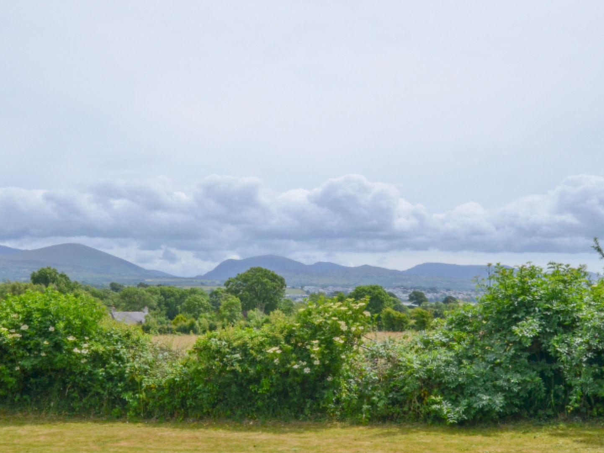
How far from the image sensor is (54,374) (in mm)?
10469

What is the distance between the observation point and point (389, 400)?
9.23 m

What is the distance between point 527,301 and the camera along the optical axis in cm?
952

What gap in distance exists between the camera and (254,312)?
37.5ft

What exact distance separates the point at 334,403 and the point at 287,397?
0.87m

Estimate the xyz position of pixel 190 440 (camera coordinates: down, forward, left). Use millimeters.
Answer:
(3266, 8344, 1699)

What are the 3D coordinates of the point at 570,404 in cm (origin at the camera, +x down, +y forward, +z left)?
(278, 855, -419)

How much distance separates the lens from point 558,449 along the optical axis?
22.6 ft

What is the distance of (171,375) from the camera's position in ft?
32.5

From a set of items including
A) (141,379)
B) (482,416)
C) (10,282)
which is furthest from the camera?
(10,282)

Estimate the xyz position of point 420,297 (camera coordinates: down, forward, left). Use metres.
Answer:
(9.32, 72.10, -15.54)

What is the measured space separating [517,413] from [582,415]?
3.14 ft

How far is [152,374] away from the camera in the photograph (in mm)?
10266

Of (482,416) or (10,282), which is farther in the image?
(10,282)

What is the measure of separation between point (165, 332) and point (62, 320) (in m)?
6.89

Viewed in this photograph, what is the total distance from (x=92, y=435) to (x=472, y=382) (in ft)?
20.2

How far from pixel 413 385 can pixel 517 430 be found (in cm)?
168

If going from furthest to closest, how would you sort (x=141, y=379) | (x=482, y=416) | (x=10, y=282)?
(x=10, y=282) > (x=141, y=379) > (x=482, y=416)

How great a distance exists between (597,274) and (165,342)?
8579 mm

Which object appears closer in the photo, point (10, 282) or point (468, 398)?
point (468, 398)

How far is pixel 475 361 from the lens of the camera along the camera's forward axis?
931 centimetres

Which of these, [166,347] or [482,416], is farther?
[166,347]

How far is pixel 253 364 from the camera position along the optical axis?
9570 millimetres
